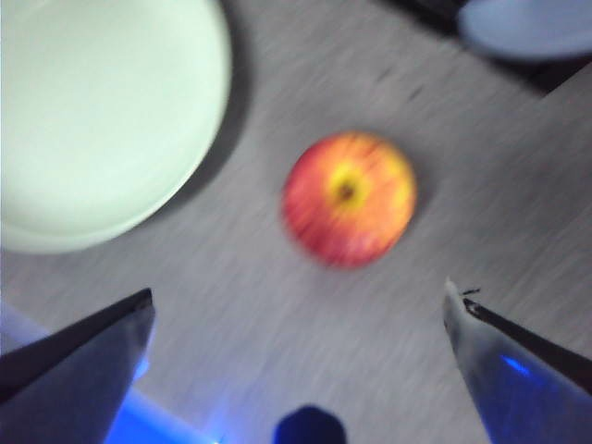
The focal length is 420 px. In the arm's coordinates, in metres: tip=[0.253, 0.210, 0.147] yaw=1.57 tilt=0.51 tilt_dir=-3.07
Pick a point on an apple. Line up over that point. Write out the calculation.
Apple: pixel (350, 190)
Going straight down, the gripper lands at: (309, 290)
Gap right in the picture ~ 0.021 m
Gap up in the picture ~ 0.052 m
Picture right, in the arm's axes = (cos(yaw), sin(yaw)) = (cos(1.57), sin(1.57)) = (0.001, 1.000)
Picture up, in the arm's axes = (-sin(yaw), cos(yaw)) = (-1.000, 0.001)
Move = gap right * picture right + gap up * picture up = 0.021 * (0.001, 1.000) + 0.052 * (-1.000, 0.001) = (-0.052, 0.021) m
Goal = tip + move = (0.253, 0.210) + (-0.052, 0.021) = (0.201, 0.231) m
Length of the move = sqrt((-0.052)**2 + 0.021**2) = 0.056 m
Lined up before the move (within 0.02 m)? 0.056 >= 0.02, so no
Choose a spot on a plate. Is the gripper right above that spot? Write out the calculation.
Plate: pixel (116, 87)
Going straight down, the gripper lands at: (309, 290)
Gap right in the picture ~ -0.133 m
Gap up in the picture ~ 0.134 m
Picture right, in the arm's axes = (cos(yaw), sin(yaw)) = (cos(1.57), sin(1.57)) = (0.001, 1.000)
Picture up, in the arm's axes = (-sin(yaw), cos(yaw)) = (-1.000, 0.001)
Move = gap right * picture right + gap up * picture up = -0.133 * (0.001, 1.000) + 0.134 * (-1.000, 0.001) = (-0.134, -0.133) m
Goal = tip + move = (0.253, 0.210) + (-0.134, -0.133) = (0.119, 0.077) m
Length of the move = sqrt((-0.134)**2 + (-0.133)**2) = 0.189 m
Lined up (within 0.02 m)? 0.189 >= 0.02, so no
